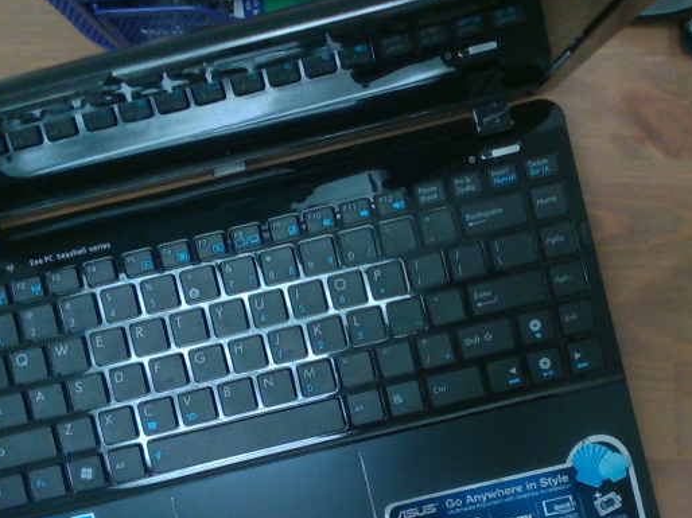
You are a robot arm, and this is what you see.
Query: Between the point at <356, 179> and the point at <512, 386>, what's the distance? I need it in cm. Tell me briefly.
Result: Roughly 11.6 cm in a straight line.
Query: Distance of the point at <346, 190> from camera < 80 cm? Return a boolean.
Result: True
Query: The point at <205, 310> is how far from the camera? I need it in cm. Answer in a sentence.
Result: Its depth is about 36.7 cm.
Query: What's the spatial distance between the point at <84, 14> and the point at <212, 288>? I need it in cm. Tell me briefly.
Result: Looks like 12.5 cm.
